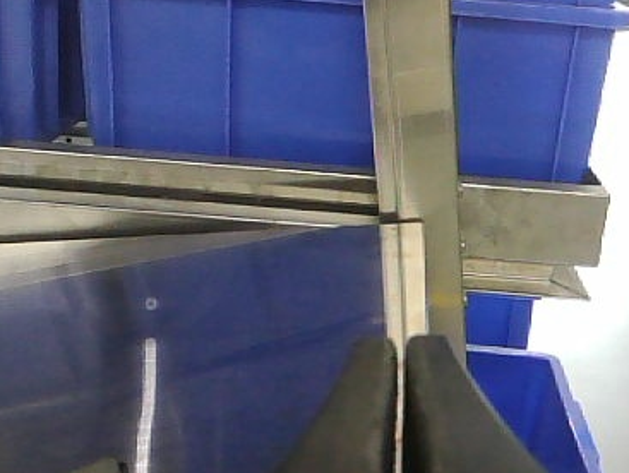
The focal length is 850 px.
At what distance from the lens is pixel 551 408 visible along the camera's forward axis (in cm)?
119.4

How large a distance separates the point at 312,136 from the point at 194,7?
143mm

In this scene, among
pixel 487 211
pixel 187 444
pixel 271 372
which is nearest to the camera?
pixel 187 444

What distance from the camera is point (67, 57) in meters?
0.790

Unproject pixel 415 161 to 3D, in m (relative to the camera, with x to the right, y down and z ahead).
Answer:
(0.076, -0.056, 0.637)

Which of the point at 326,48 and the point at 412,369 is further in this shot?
the point at 326,48

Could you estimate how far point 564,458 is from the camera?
1.096 m

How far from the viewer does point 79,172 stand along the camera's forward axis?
718mm

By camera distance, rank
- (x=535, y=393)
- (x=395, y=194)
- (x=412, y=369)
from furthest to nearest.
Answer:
(x=535, y=393) > (x=395, y=194) > (x=412, y=369)

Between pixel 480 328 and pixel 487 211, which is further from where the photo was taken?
pixel 480 328

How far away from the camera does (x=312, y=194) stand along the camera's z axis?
0.701m

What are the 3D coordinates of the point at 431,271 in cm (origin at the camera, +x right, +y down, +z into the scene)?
(9.2, 2.8, 66.9)

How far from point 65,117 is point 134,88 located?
0.345 ft

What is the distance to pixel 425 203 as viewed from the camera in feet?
2.127

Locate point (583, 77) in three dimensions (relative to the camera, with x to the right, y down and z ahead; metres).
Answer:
(0.227, -0.134, 0.697)

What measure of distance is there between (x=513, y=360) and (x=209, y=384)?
87.9cm

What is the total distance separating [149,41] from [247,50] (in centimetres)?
8.1

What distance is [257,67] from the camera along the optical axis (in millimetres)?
714

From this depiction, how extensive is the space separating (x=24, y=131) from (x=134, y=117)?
95mm

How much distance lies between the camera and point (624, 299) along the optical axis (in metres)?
2.276

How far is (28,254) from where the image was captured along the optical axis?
0.660 meters

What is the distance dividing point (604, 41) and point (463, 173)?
6.44 inches

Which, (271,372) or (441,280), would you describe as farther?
(441,280)
